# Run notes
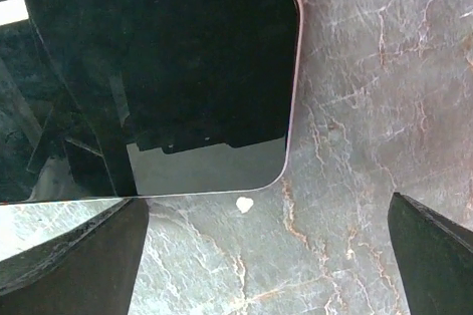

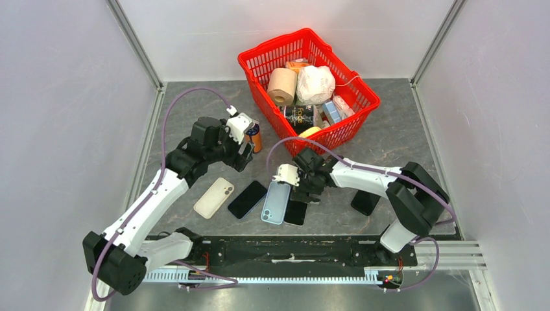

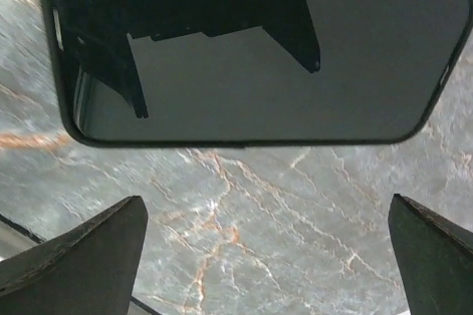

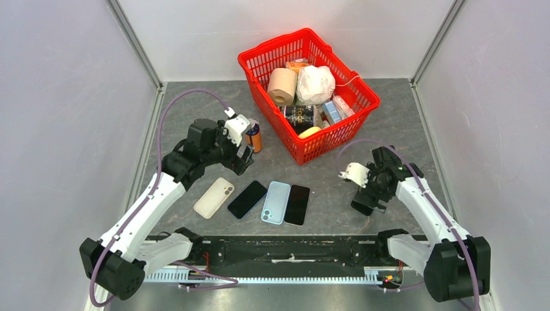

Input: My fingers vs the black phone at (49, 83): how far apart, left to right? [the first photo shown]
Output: 0.059 meters left.
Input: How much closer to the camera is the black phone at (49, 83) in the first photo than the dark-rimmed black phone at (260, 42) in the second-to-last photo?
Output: 0.036 meters.
